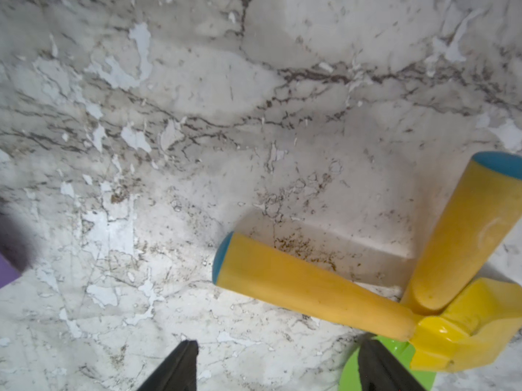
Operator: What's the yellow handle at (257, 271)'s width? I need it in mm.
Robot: around 21 millimetres
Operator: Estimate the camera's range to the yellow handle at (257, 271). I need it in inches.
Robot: around 4.3 inches
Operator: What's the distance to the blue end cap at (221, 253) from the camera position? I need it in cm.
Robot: around 10.9 centimetres
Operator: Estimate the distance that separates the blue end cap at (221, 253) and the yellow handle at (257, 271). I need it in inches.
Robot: around 0.7 inches
